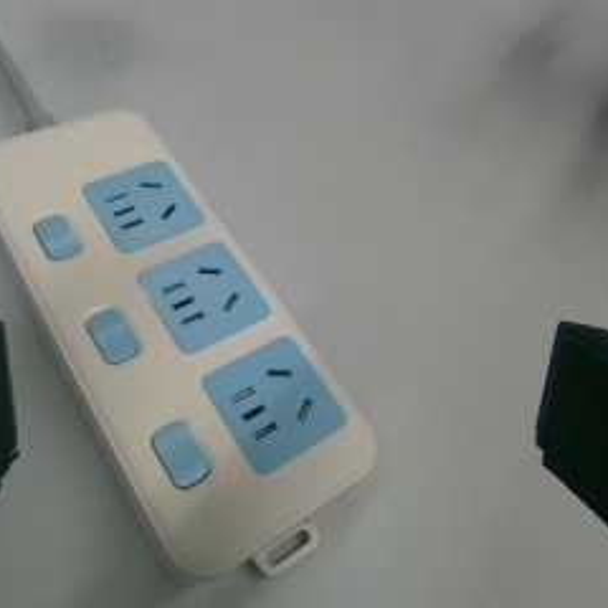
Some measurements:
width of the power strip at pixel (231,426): 71 millimetres.
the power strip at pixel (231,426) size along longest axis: 174 millimetres.
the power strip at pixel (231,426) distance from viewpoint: 161 millimetres.
